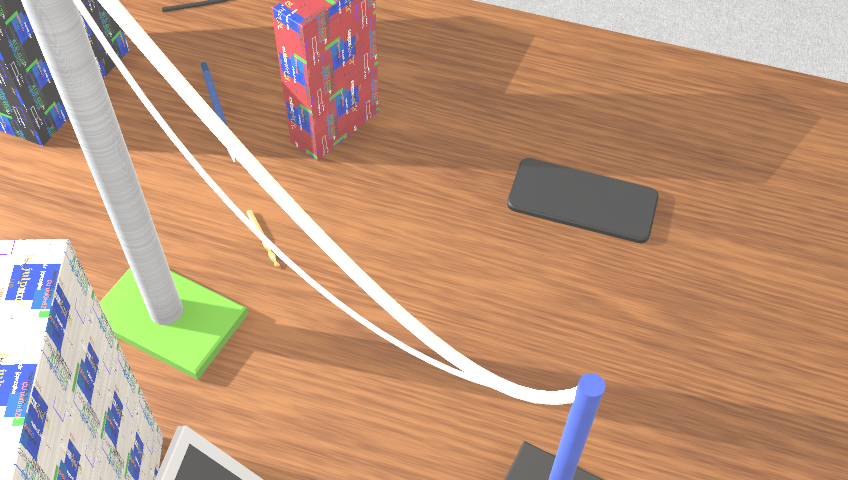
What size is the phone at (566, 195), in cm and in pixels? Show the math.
Real span ~ 14.1 cm
Edge pixels: (513, 182), (653, 217)
Span in the image = sqrt((653 - 513)**2 + (217 - 182)**2) = 144 px
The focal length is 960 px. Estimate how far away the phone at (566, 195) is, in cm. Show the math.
Depth = focal length * real span / span in the image = 960 * 14.1 / 144 = 94.0 cm
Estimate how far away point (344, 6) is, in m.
0.86
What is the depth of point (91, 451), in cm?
60.9
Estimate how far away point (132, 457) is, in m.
0.70
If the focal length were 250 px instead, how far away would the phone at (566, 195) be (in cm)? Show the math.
Depth = focal length * real span / span in the image = 250 * 14.1 / 144 = 24.5 cm
